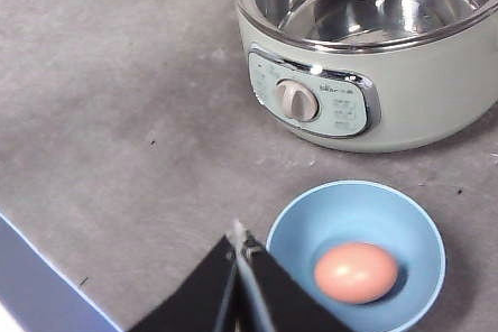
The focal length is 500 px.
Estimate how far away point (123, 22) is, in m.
0.689
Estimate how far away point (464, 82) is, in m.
0.382
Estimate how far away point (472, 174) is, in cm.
42.6
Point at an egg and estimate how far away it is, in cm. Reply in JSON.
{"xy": [356, 273], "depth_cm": 36.0}
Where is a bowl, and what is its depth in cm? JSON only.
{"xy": [333, 214], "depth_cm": 40.0}
